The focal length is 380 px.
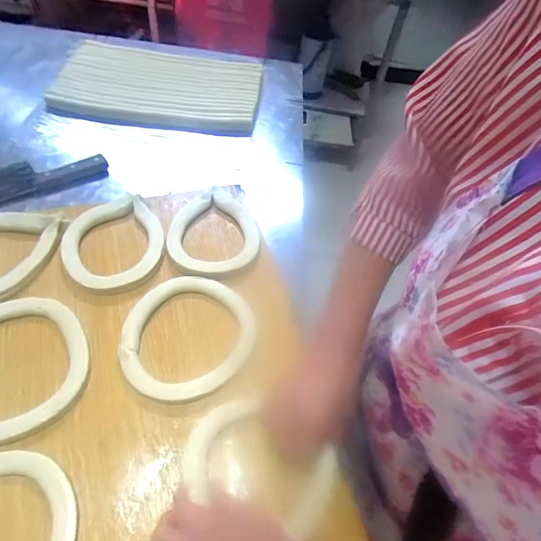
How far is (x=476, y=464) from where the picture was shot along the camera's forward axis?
197 mm

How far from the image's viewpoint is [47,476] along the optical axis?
390 mm

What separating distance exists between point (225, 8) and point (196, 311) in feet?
6.023

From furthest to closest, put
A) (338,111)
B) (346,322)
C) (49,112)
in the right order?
(338,111)
(49,112)
(346,322)

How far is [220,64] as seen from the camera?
0.932 metres

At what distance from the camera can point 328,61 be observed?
209.9 cm

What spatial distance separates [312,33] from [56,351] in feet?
6.687

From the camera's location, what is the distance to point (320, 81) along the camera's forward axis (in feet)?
7.285

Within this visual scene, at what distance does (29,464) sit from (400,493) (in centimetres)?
36.5

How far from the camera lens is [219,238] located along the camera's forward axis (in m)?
0.622

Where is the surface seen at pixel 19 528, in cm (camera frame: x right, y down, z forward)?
(-23.8, 24.5, 36.5)

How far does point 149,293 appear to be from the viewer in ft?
1.696

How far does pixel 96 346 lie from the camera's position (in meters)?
0.474

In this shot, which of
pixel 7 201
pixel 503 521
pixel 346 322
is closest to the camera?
pixel 503 521

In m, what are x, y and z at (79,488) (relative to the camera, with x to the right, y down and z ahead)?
(-0.194, 0.221, 0.389)

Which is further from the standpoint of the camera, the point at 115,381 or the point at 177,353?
the point at 177,353

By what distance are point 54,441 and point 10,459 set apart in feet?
0.130

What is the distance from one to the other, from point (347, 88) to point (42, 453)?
251.5cm

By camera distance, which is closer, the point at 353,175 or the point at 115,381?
the point at 115,381

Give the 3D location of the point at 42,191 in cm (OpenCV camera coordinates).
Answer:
(-37.7, -13.1, 63.5)

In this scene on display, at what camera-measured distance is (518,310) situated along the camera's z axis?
18.0 centimetres

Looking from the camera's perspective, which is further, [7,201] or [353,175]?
[353,175]

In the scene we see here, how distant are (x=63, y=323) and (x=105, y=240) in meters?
0.152
